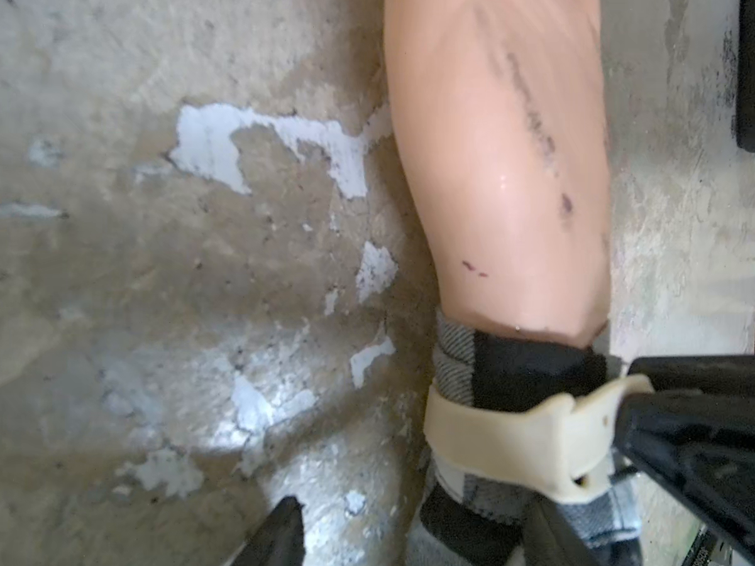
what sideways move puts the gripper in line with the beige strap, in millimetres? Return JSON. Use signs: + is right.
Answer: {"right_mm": 27}
